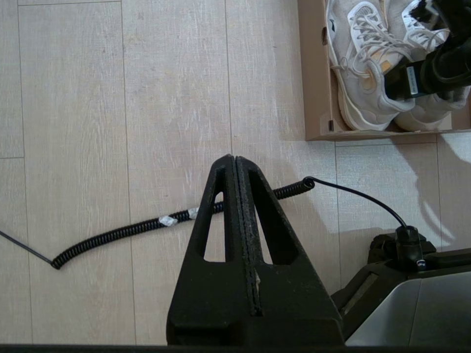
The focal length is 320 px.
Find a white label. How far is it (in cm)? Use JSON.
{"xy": [410, 67], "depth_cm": 47.2}
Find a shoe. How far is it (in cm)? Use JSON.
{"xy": [366, 52], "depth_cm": 55.0}
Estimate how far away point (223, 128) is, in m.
0.65
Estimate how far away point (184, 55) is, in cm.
65.0
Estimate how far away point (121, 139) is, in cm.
64.4
